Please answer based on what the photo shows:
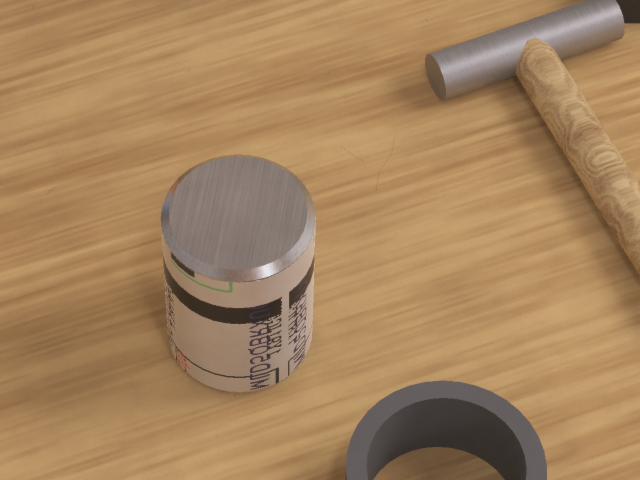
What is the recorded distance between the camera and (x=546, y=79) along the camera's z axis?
4.285ft

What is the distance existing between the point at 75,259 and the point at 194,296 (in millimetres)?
131

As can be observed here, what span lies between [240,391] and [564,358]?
0.549ft

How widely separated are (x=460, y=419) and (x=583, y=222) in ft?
0.522

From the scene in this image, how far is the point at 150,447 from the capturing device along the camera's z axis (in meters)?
1.201

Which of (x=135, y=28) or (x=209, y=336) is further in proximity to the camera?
(x=135, y=28)

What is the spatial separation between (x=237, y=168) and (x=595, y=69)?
10.63 inches

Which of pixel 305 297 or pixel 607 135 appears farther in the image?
pixel 607 135

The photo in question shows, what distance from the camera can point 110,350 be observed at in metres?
1.233

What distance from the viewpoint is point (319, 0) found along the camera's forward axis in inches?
53.79

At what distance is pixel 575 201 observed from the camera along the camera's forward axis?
1291 millimetres

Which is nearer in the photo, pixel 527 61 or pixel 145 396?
pixel 145 396

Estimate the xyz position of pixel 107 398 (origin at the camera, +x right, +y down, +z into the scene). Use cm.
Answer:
(-10.7, 8.0, 121.7)

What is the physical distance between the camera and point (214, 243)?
1.138 metres

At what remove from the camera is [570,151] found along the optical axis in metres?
1.288

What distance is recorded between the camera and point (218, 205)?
115.1cm

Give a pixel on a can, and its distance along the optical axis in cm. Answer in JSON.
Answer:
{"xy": [239, 272], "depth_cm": 113.0}

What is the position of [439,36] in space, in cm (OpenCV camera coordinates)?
(6.7, -11.4, 135.3)
